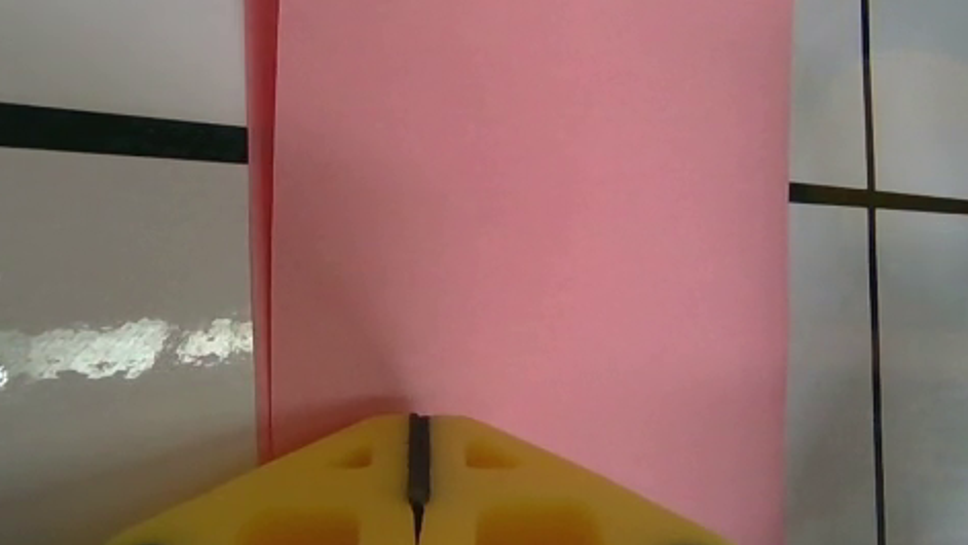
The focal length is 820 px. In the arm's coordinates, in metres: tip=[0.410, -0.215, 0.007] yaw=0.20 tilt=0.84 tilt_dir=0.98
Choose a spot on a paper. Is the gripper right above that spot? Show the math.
Paper: pixel (533, 219)
Spot straight below the gripper: (391, 448)
Gap right in the image ≈ 0.019 m
Gap up in the image ≈ 0.028 m
Image right, in the arm's axes = (cos(yaw), sin(yaw)) = (cos(0.20), sin(0.20)) = (0.980, 0.199)
Image up, in the arm's axes = (-sin(yaw), cos(yaw)) = (-0.199, 0.980)
Move = gap right * image right + gap up * image up = 0.019 * (0.980, 0.199) + 0.028 * (-0.199, 0.980) = (0.013, 0.031) m
Target = tip + move = (0.410, -0.215) + (0.013, 0.031) = (0.423, -0.184) m
Length of the move = sqrt(0.013^2 + 0.031^2) = 0.034 m
Lined up (within 0.02 m)? 0.034 >= 0.02, so no
